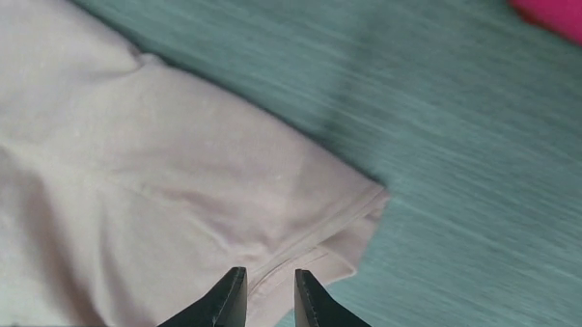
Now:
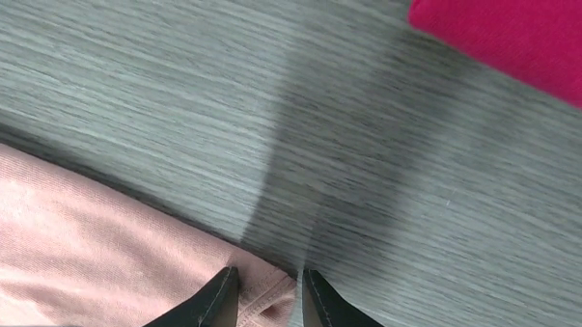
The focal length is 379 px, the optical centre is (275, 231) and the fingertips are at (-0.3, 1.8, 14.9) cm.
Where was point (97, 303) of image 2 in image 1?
[236, 205]
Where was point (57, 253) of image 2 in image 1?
[215, 160]
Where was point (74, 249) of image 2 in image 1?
[231, 158]
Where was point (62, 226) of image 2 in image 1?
[223, 139]
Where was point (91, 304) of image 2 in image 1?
[231, 206]
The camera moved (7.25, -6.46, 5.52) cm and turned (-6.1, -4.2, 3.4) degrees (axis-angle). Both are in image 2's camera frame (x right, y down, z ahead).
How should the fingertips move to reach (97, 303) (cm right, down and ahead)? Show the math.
Same point in image 1: (236, 205)
Lens distortion: small
With the camera's turn undone = (236, 205) rotated by (6.1, 4.2, -3.4) degrees = (261, 166)
Disparity in x = 261 - 97 = 164 px
Pixels from centre = 261 - 275 = -14 px
Depth = (focal length * move right - pixels from centre * move ahead) / disparity = (379 * 7.25 - (-14) * 5.52) / 164 = (2747.75 - (-77.28)) / 164 = 2825.03 / 164 = 17.2 cm
Right of the camera = (x - centre x) * depth / focal length = (97 - 275) * 17.2 / 379 = -8.1 cm
Down from the camera = (y - centre y) * depth / focal length = (303 - 231) * 17.2 / 379 = 3.3 cm
From the fingertips = (right, down, depth) - fingertips = (-8.1, 3.3, 17.2) - (-0.3, 1.8, 14.9) = (-7.8, 1.5, 2.3) cm
Would the fingertips close on that exact spot? no
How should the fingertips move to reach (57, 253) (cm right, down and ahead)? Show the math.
Same point in image 1: (215, 160)
Lens distortion: small
With the camera's turn undone = (215, 160) rotated by (6.1, 4.2, -3.4) degrees = (237, 121)
Disparity in x = 237 - 57 = 180 px
Pixels from centre = 237 - 275 = -38 px
Depth = (focal length * move right - pixels from centre * move ahead) / disparity = (379 * 7.25 - (-38) * 5.52) / 180 = (2747.75 - (-209.76)) / 180 = 2957.51 / 180 = 16.4 cm
Right of the camera = (x - centre x) * depth / focal length = (57 - 275) * 16.4 / 379 = -9.4 cm
Down from the camera = (y - centre y) * depth / focal length = (253 - 231) * 16.4 / 379 = 1.0 cm
From the fingertips = (right, down, depth) - fingertips = (-9.4, 1.0, 16.4) - (-0.3, 1.8, 14.9) = (-9.1, -0.8, 1.5) cm
Would the fingertips close on that exact spot? no
